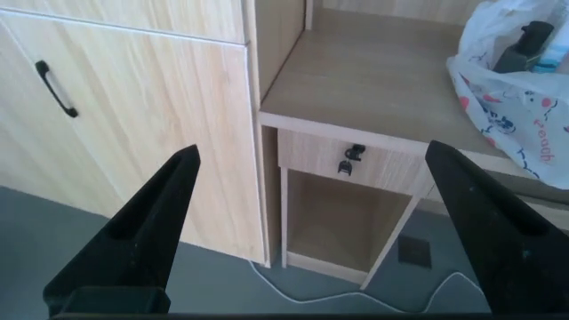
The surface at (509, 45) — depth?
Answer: Approx. 45.6 cm.
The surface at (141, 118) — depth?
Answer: Approx. 58.3 cm.
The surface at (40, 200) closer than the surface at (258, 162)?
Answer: No.
